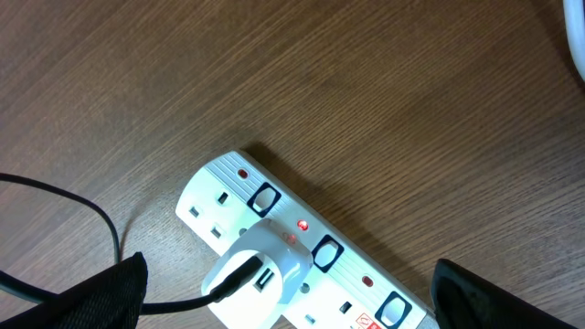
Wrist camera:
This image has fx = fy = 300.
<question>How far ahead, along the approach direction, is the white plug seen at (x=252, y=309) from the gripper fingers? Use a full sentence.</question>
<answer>Looking down the gripper's axis, the fingertips are behind the white plug seen at (x=252, y=309) by 4.5 centimeters.</answer>
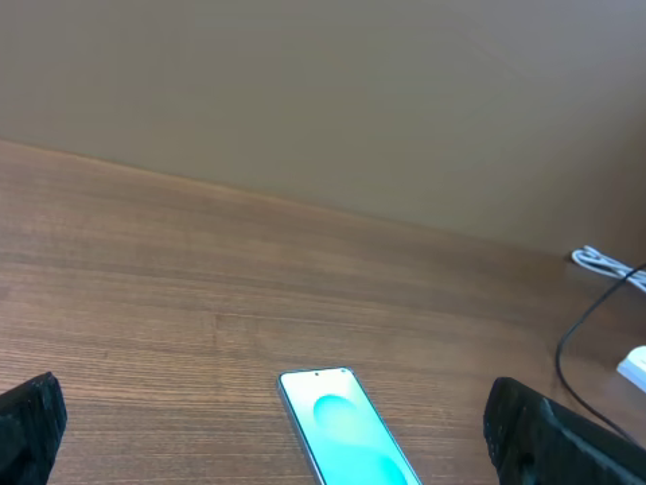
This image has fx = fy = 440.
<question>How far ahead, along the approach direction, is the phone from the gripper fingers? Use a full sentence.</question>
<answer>Looking down the gripper's axis, the fingertips are behind the phone by 13.8 centimeters.</answer>
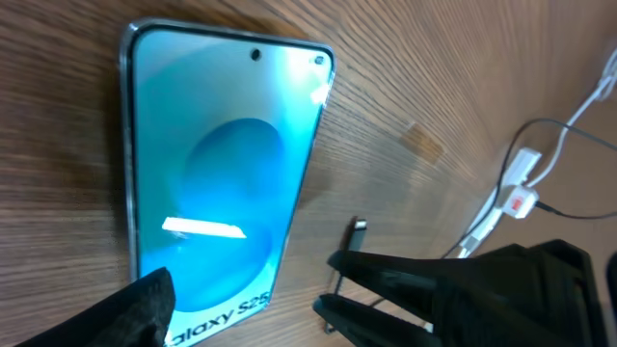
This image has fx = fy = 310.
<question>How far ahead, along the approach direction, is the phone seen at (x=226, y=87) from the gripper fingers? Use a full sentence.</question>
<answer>Looking down the gripper's axis, the fingertips are behind the phone by 2.4 centimeters.</answer>
